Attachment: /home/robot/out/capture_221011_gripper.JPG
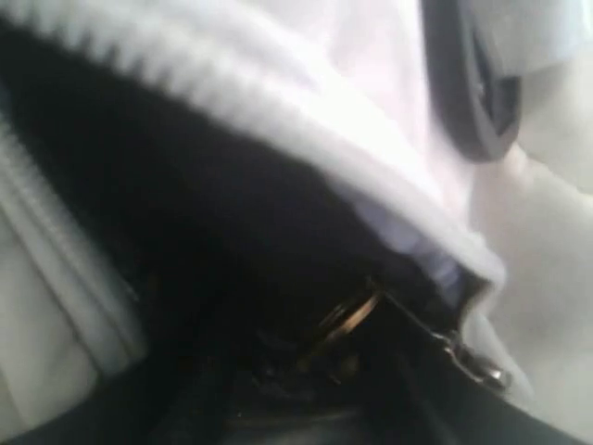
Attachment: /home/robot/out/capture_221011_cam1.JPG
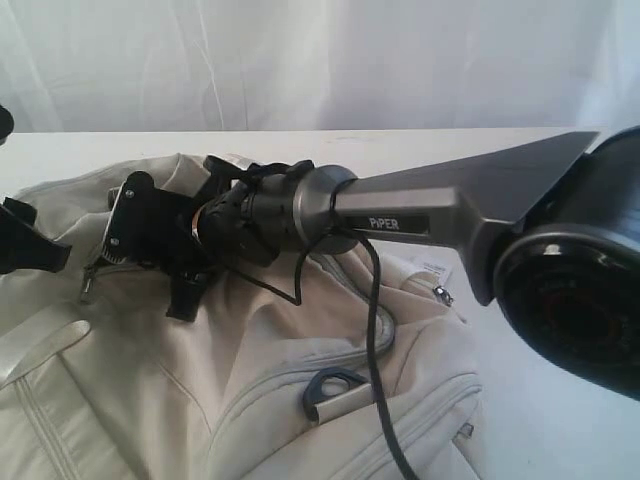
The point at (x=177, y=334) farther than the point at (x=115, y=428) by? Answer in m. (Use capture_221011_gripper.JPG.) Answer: 0.03
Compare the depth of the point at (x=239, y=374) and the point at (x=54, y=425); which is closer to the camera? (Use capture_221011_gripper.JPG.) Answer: point at (x=54, y=425)
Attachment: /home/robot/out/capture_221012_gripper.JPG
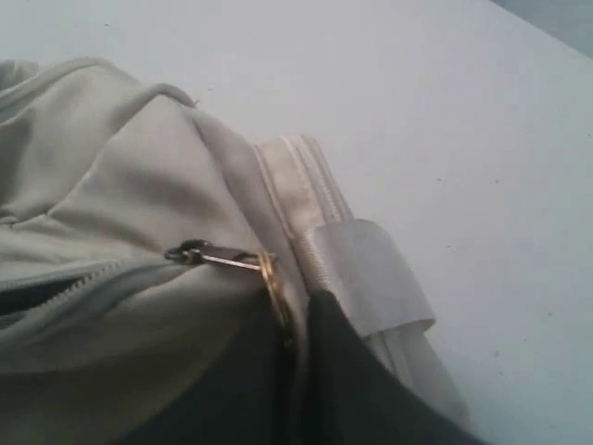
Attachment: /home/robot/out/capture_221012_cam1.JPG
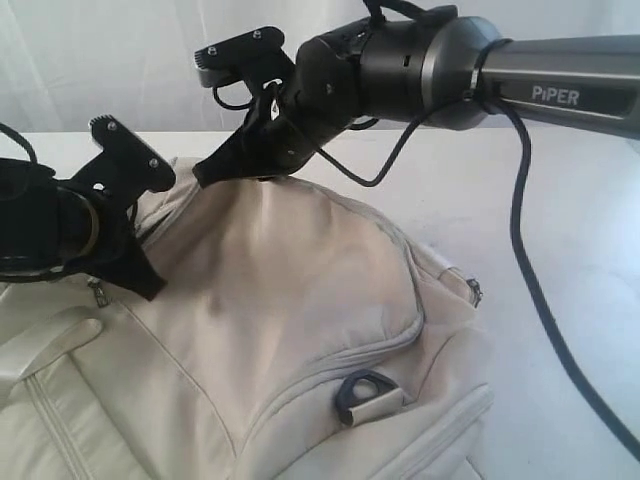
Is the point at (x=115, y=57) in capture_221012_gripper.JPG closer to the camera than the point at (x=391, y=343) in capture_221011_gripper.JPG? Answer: no
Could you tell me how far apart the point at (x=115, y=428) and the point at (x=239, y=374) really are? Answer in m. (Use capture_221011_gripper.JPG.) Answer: 0.04
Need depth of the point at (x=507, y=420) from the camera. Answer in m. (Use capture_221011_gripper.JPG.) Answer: 0.07
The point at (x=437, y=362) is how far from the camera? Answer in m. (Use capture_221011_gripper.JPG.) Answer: 0.08
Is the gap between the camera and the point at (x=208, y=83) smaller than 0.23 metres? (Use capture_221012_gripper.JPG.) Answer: no
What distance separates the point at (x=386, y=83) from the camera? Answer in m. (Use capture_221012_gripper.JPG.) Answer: 0.37
